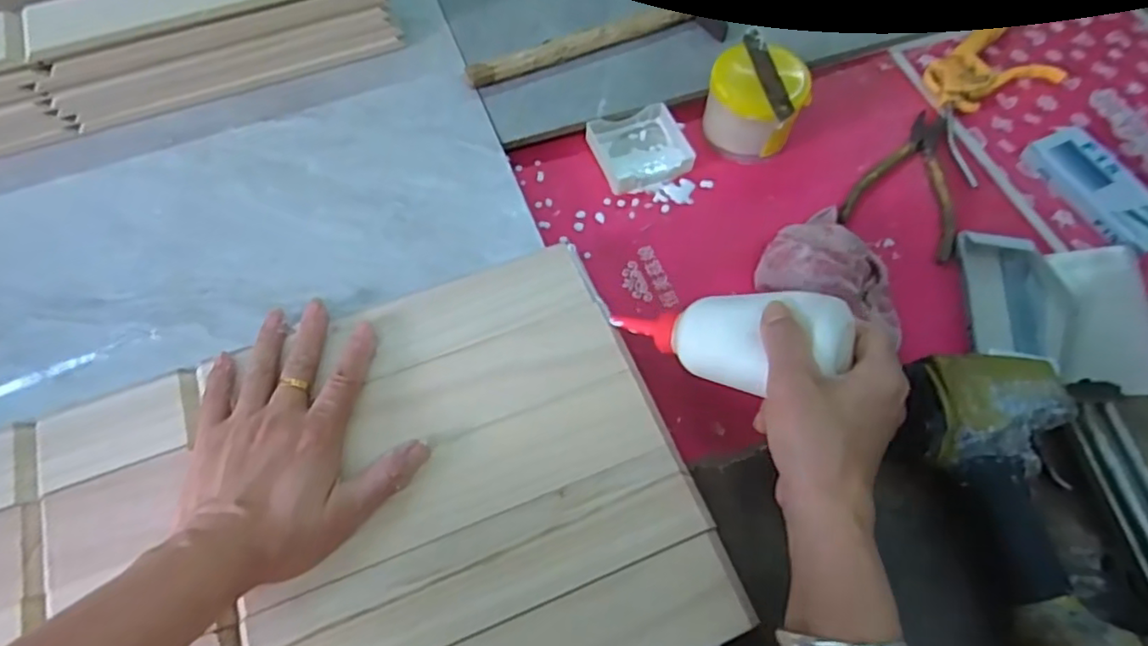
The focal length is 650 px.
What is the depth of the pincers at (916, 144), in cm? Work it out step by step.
Endpoints: (939, 114), (939, 262)
True size ≈ 12.4 cm
Size in pixels = 262 - 114 = 148 px
Distance = focal length * true size / size in pixels = 650 * 12.4 / 148 = 54.5 cm
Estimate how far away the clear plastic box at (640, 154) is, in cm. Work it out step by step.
Endpoints: (599, 167), (680, 126)
True size ≈ 8.0 cm
Size in pixels = sqrt((680 - 599)^2 + (167 - 126)^2) = 91 px
Distance = focal length * true size / size in pixels = 650 * 8.0 / 91 = 57.1 cm
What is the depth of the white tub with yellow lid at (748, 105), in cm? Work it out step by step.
Endpoints: (742, 42), (742, 159)
True size ≈ 10.0 cm
Size in pixels = 159 - 42 = 117 px
Distance = focal length * true size / size in pixels = 650 * 10.0 / 117 = 55.6 cm
